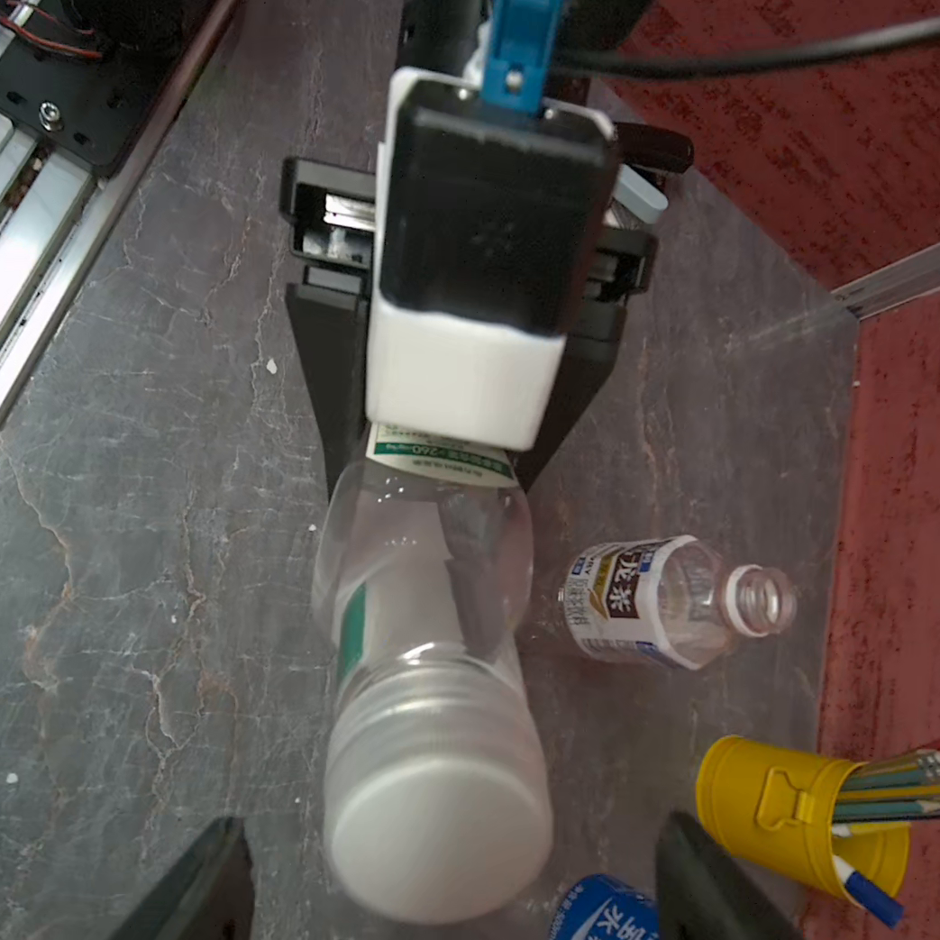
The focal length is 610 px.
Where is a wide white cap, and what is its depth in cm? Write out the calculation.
Pixel: (435, 769)
Edges: (325, 793), (547, 793)
Apparent size = 547 − 325 = 222 px
Physical size ≈ 3.7 cm
Depth = focal length × physical size ÷ apparent size = 610 × 3.7 ÷ 222 = 10.2 cm
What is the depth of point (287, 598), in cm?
38.2
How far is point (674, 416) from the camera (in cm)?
56.6
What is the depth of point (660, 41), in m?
0.593
